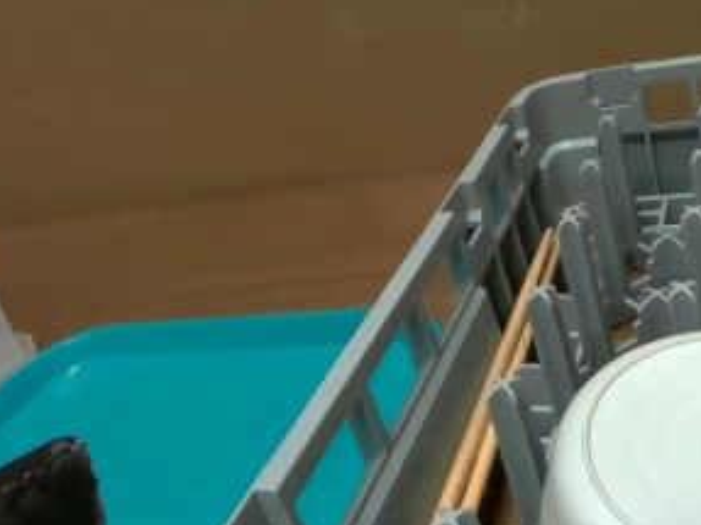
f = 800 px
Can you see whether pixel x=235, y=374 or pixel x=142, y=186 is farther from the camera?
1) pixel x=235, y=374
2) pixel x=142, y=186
2)
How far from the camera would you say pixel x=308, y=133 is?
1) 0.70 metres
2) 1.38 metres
1)
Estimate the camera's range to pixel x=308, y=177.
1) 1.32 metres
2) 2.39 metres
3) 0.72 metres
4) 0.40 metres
3)
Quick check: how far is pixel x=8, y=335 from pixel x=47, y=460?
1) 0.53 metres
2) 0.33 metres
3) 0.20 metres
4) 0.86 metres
1)
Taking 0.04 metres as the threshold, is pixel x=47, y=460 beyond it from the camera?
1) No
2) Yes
2)
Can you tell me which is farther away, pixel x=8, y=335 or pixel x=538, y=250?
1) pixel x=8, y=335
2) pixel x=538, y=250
1)
